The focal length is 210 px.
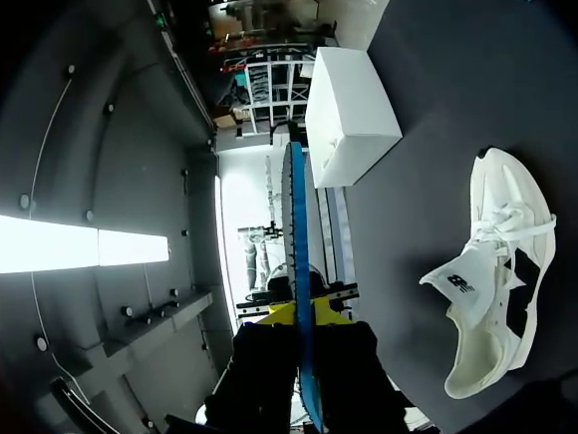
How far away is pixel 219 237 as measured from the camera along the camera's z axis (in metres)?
4.848

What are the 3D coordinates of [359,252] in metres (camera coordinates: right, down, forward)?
(0.262, 0.134, 0.743)

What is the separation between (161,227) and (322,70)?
4131 millimetres

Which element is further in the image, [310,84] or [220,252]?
[220,252]

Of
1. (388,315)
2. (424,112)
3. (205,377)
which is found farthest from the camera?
(205,377)

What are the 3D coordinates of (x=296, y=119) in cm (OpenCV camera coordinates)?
(15.3, -246.4, 487.5)

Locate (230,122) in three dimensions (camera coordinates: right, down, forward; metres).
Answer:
(-1.438, -2.286, 4.571)

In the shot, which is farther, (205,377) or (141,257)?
(205,377)

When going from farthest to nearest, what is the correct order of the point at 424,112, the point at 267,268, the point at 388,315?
the point at 267,268 > the point at 388,315 > the point at 424,112

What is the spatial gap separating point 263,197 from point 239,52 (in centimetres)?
324.1

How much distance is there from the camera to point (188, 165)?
4.921 metres

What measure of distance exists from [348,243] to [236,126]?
5.040 m

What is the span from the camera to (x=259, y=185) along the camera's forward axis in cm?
494.8

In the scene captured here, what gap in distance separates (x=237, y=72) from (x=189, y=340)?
17.424 ft

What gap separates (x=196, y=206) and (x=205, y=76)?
3078 mm

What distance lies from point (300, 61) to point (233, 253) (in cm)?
423.7

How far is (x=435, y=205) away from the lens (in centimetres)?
30.9

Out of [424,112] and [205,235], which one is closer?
[424,112]

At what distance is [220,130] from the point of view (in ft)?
16.535

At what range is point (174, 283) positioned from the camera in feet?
12.376

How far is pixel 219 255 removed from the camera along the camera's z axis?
15.816 ft

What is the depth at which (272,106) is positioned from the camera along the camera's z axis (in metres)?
3.906

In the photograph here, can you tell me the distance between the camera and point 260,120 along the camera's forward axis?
16.379 feet
